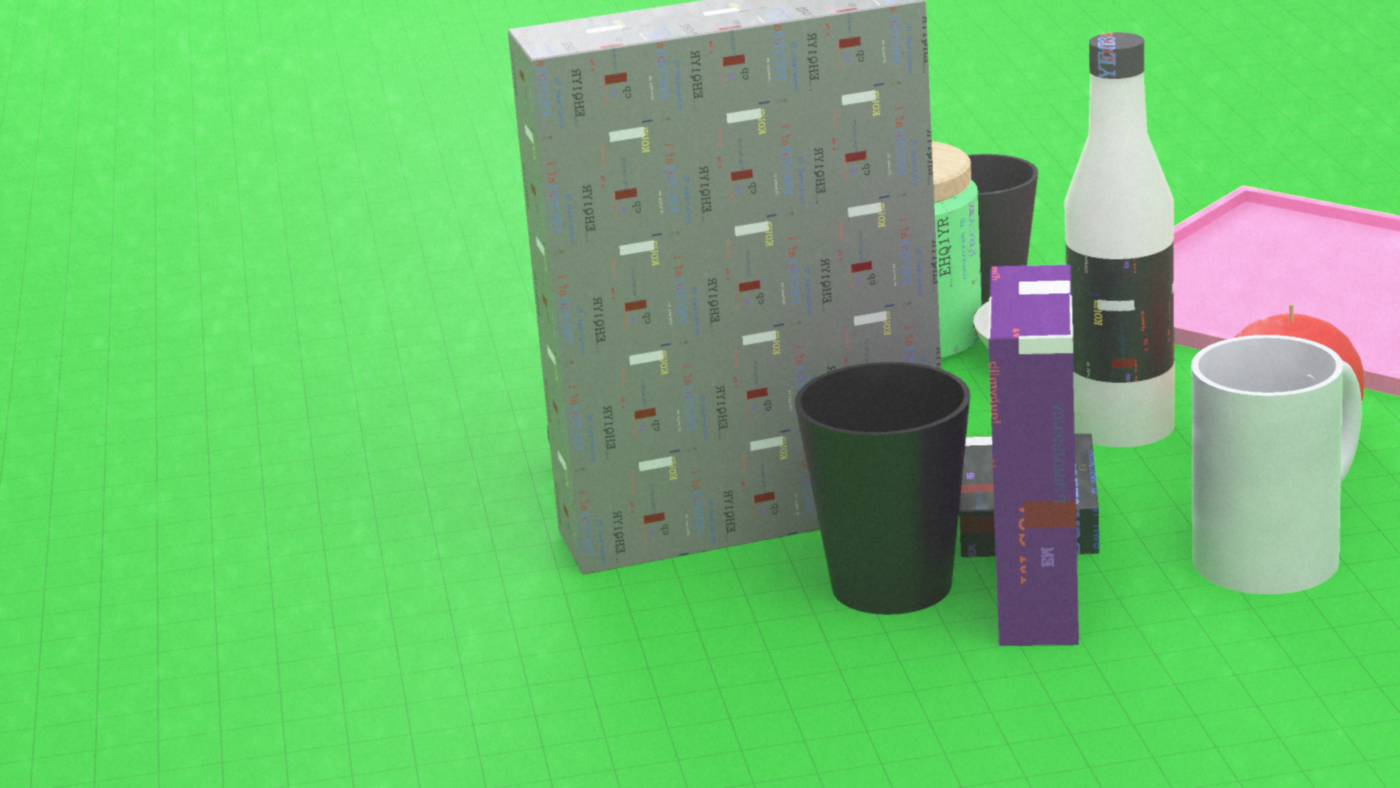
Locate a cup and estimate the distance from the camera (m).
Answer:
(886, 480), 1.459 m

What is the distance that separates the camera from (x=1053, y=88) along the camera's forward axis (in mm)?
2247

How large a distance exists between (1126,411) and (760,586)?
254 millimetres

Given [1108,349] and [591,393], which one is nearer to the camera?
[591,393]

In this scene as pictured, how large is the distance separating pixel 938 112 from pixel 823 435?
0.799 m

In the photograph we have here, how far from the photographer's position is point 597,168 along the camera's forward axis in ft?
4.854

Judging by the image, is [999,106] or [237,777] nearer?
[237,777]

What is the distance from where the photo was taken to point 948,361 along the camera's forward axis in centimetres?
178.9

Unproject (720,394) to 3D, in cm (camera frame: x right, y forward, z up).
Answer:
(1.1, 154.7, 0.0)

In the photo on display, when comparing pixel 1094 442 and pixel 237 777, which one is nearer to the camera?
pixel 237 777

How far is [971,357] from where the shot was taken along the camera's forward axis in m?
1.792

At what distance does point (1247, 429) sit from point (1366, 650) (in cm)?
12.3

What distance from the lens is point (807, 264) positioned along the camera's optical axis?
1.531 meters

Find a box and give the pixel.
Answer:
[1033, 454]

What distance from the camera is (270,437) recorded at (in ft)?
5.770

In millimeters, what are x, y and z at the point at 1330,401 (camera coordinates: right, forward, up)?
(315, 1461, -4)

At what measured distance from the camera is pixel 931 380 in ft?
4.972

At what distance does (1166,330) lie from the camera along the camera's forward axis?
1644 millimetres

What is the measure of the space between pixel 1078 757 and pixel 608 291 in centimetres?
34.6
